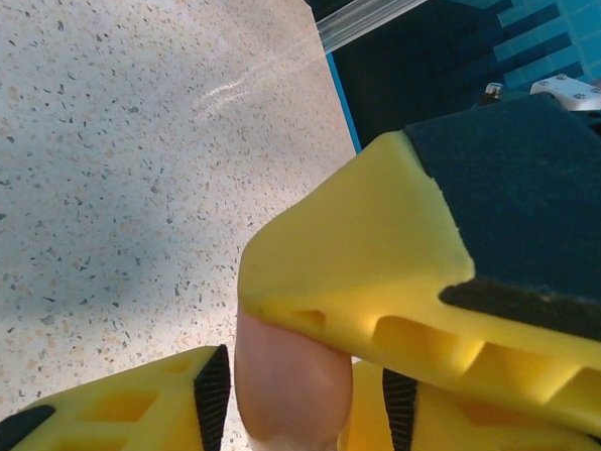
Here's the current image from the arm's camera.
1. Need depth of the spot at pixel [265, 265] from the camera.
68 mm
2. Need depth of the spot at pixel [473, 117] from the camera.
72 mm
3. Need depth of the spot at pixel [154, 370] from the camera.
75 mm
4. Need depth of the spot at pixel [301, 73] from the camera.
459 mm
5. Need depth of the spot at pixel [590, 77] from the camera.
494 mm
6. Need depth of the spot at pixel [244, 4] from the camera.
375 mm
